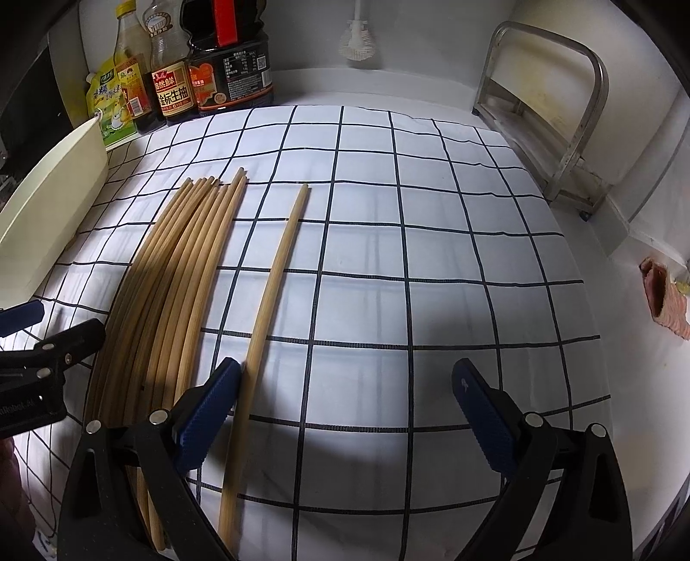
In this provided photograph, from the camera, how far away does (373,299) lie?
135 millimetres

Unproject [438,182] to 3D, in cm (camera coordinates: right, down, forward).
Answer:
(6.9, -8.4, 17.8)

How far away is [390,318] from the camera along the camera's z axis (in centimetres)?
12.9

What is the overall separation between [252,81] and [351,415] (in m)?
0.33

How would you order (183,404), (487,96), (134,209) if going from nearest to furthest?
(183,404)
(134,209)
(487,96)

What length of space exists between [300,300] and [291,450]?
7.3 cm

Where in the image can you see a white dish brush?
(356, 41)

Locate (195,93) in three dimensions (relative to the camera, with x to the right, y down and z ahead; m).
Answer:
(-0.181, -0.241, 0.211)

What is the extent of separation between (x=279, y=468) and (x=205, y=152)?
26.0cm

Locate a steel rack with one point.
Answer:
(556,129)

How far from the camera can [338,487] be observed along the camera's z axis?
0.09 metres

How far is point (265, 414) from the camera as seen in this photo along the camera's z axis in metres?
0.10

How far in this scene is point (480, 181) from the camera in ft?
0.58

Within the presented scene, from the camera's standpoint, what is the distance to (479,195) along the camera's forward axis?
0.17 m

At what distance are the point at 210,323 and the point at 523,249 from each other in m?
0.19

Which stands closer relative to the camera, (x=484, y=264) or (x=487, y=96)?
(x=484, y=264)

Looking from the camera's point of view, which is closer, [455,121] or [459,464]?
[459,464]

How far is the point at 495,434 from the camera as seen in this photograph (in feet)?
0.22

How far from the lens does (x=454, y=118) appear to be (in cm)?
27.4
